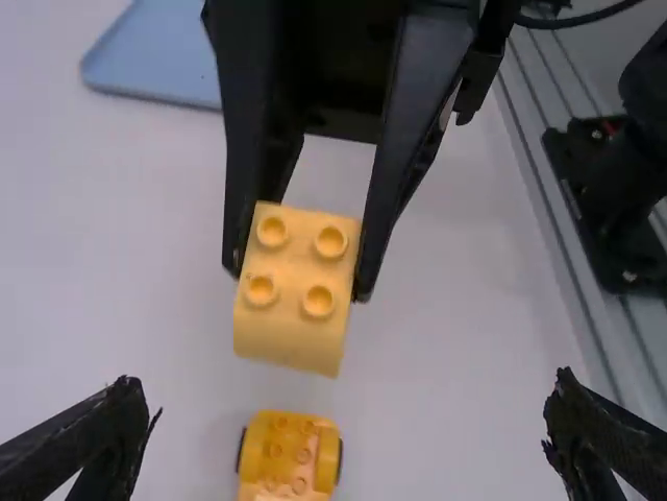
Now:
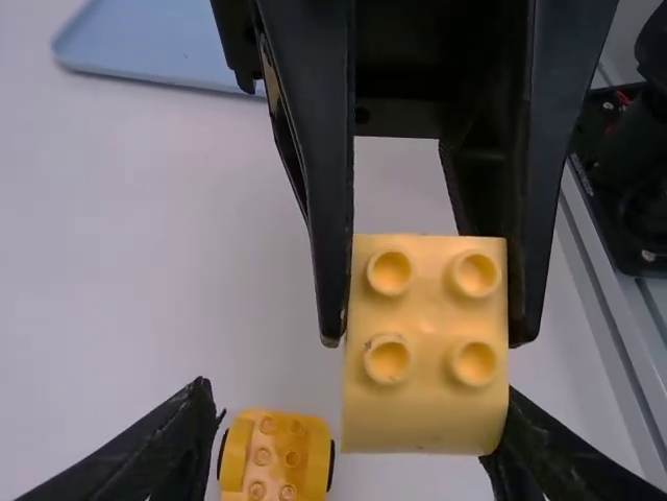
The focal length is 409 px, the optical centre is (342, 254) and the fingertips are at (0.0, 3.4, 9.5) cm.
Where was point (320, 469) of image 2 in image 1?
[330, 464]
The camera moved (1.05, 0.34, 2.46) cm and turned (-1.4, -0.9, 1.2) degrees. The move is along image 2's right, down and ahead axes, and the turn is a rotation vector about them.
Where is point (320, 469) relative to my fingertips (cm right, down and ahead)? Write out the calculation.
In image 1: (330, 464)
Lens distortion: small
Without the rotation = (330, 464) rotated by (1.4, 0.9, -1.2) degrees = (341, 452)
Parallax in x = 341 - 320 = 21 px
Pixels from centre = 341 - 342 = -1 px
Depth = (focal length * move right - pixels from centre * move ahead) / parallax = (409 * 1.05 - (-1) * 2.46) / 21 = (429.45 - (-2.46)) / 21 = 431.91 / 21 = 20.6 cm
Right of the camera = (x - centre x) * depth / focal length = (320 - 342) * 20.6 / 409 = -1.1 cm
Down from the camera = (y - centre y) * depth / focal length = (469 - 254) * 20.6 / 409 = 10.8 cm
From the fingertips = (right, down, depth) - fingertips = (-1.1, 10.8, 20.6) - (0.0, 3.4, 9.5) = (-1.1, 7.4, 11.1) cm
Between the fingers? no
